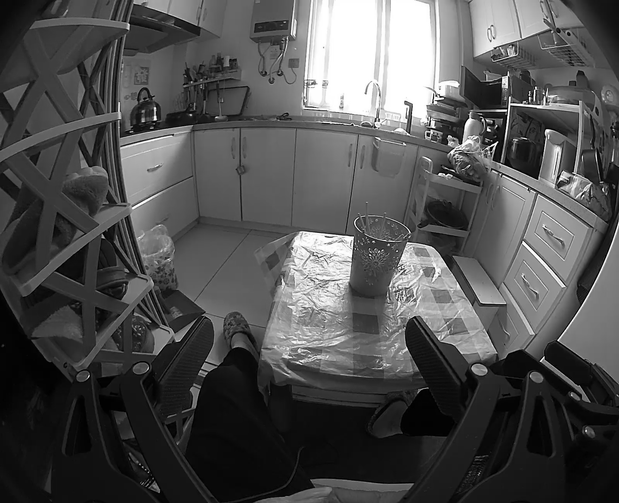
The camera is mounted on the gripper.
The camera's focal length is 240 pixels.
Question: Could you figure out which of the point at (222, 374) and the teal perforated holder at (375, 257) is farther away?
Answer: the teal perforated holder at (375, 257)

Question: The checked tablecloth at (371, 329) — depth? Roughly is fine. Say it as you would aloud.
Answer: forty-five centimetres

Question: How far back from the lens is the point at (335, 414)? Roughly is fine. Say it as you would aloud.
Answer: sixty-five centimetres

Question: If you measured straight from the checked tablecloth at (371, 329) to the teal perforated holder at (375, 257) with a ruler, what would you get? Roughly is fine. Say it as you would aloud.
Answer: fifteen centimetres

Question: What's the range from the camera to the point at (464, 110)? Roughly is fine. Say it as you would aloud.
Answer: one hundred twenty-seven centimetres

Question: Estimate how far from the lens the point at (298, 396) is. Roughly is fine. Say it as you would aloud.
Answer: sixty-nine centimetres

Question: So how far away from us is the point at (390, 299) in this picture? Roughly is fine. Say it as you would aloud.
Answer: fifty-three centimetres

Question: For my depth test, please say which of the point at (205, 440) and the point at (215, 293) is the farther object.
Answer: the point at (215, 293)

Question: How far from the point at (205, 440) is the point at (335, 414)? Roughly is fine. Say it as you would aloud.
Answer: fifty-five centimetres

